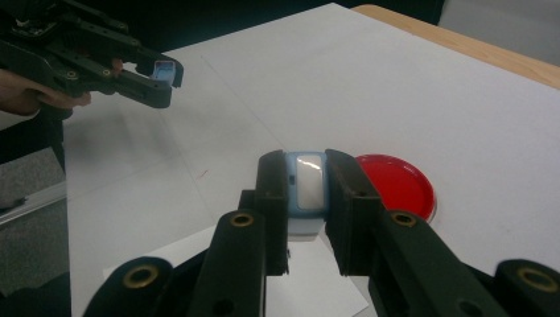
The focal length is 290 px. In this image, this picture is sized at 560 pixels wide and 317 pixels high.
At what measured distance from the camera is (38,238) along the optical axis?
1070 millimetres

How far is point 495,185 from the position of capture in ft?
0.769

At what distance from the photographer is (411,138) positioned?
0.281 meters

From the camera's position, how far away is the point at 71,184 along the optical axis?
0.888 ft

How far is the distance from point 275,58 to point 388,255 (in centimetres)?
39.0

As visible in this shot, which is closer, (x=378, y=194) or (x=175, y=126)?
(x=378, y=194)

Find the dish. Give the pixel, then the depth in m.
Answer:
[396,184], 0.227 m

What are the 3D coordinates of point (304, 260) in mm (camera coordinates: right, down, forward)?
(18, 73, 202)

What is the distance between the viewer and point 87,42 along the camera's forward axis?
0.238 metres

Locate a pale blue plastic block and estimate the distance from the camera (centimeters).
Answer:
(307, 189), 9.2 centimeters

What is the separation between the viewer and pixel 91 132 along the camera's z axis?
0.325 meters

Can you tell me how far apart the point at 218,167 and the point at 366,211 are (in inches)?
8.50

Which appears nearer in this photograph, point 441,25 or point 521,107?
point 521,107

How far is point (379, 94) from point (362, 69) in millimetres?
60

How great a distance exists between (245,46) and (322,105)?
0.636ft

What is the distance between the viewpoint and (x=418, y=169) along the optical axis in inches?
9.09

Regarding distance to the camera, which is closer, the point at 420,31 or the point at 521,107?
the point at 521,107

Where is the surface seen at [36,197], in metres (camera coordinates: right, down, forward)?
(-1.036, 0.168, 1.213)

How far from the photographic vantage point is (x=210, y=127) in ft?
1.039
